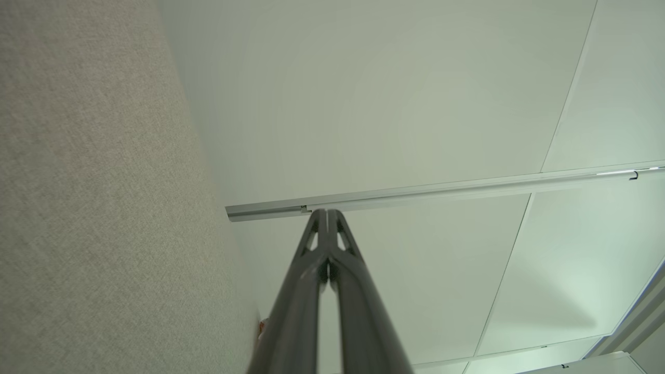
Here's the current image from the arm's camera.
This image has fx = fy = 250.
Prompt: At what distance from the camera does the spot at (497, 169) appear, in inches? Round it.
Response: Approximately 31 inches.

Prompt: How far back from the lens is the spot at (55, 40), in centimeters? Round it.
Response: The spot at (55, 40) sits about 16 centimeters away.

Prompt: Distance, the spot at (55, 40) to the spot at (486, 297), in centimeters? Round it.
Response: About 137 centimeters.

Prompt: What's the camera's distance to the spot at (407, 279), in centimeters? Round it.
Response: It's roughly 99 centimeters from the lens.

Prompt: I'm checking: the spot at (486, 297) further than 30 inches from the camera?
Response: yes

